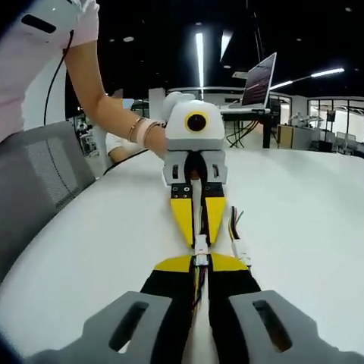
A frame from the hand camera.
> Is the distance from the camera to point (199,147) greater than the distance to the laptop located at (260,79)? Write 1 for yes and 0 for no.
0
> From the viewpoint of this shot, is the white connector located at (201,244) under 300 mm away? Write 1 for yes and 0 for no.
1
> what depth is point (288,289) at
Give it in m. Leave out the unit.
0.081
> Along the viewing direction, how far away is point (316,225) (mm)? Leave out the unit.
138
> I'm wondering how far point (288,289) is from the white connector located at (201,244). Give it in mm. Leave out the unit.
85
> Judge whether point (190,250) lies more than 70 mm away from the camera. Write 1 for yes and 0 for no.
1
